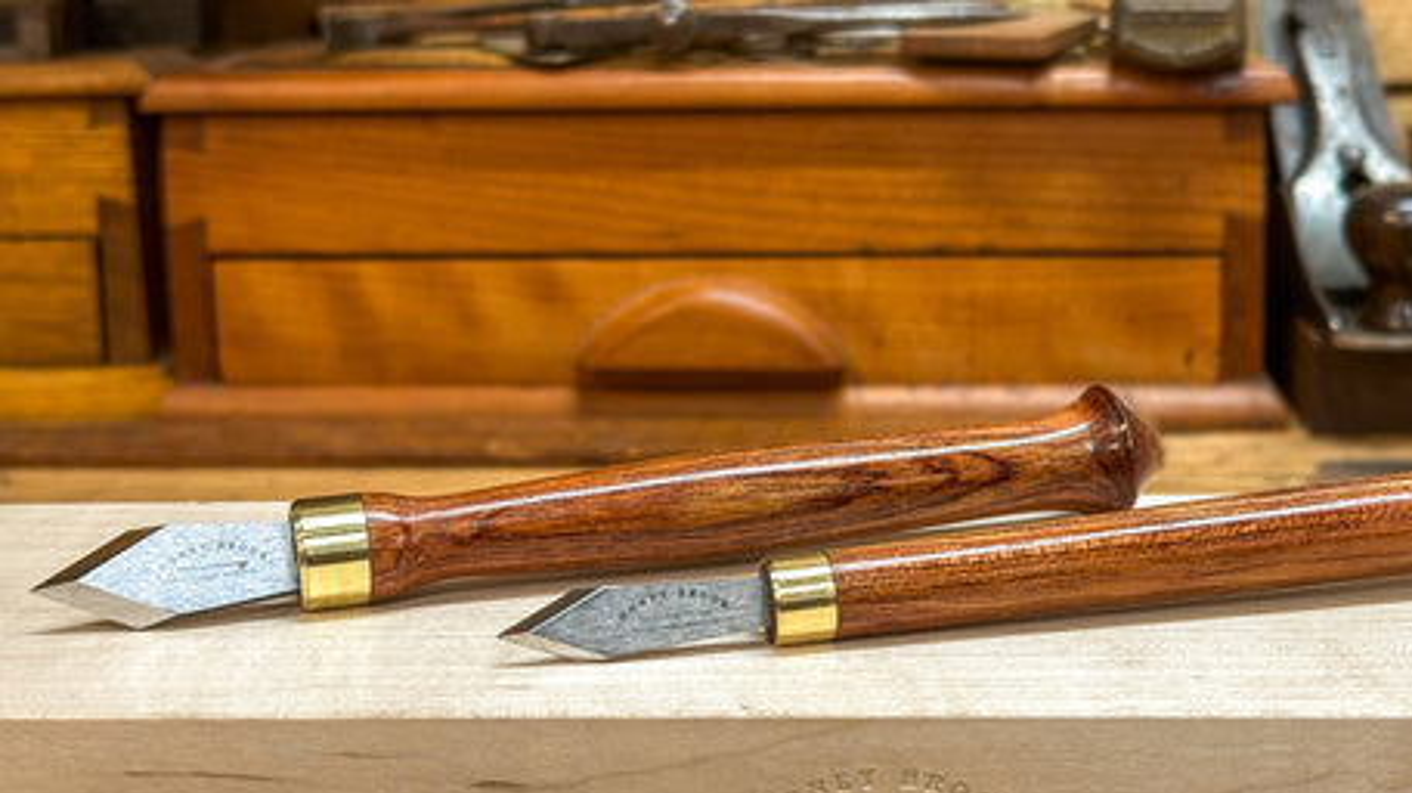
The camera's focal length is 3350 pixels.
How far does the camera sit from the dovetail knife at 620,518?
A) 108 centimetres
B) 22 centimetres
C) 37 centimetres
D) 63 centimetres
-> D
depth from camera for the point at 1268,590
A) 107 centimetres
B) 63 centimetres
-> B
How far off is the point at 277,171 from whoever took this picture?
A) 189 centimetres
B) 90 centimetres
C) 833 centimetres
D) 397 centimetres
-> B
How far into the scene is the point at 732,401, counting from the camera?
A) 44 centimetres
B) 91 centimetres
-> B
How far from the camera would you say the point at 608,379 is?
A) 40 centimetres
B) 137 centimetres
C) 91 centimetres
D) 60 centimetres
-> C
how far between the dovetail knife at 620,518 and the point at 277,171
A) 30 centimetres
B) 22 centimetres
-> A
